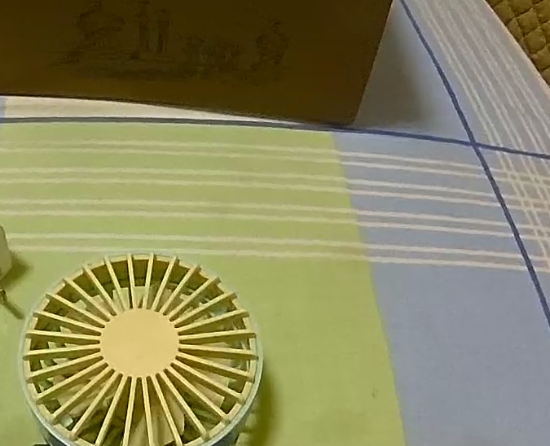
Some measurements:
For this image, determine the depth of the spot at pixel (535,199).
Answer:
~27.5 centimetres
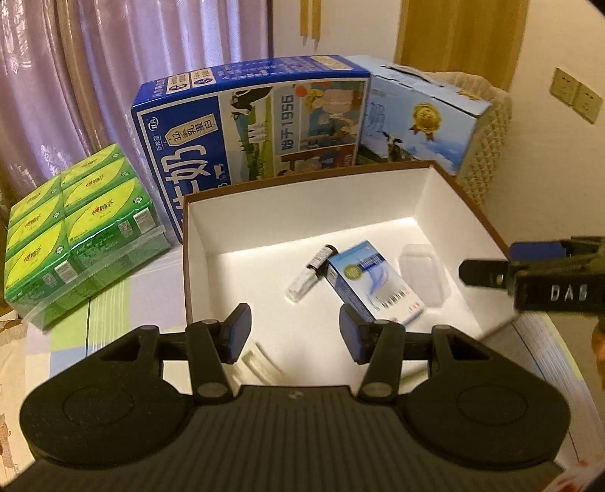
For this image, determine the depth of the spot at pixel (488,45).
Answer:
~46.1 centimetres
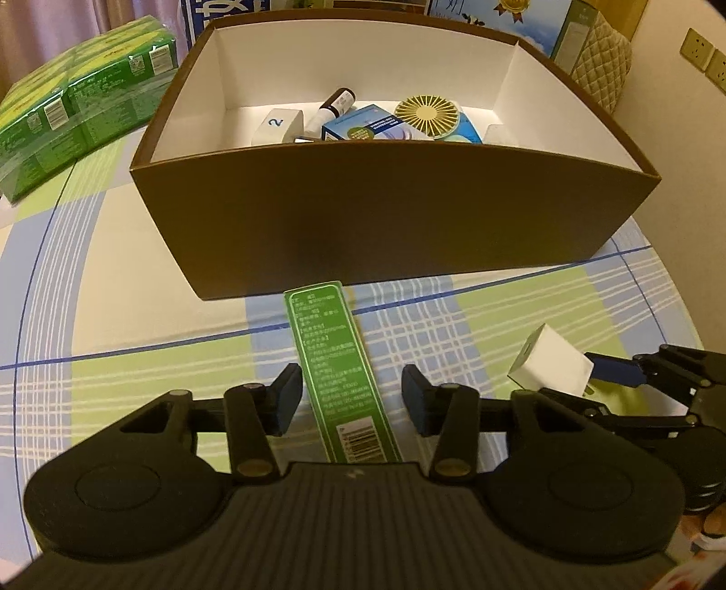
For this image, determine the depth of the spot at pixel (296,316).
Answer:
~16.1 centimetres
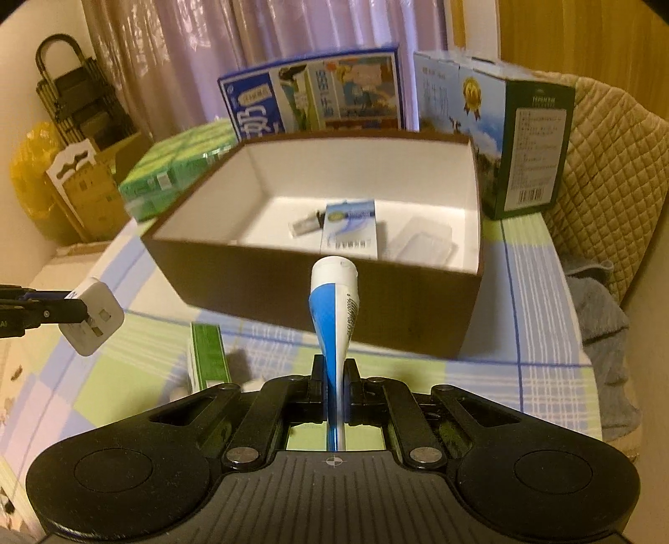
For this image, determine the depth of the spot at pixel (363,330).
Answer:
~28.7 centimetres
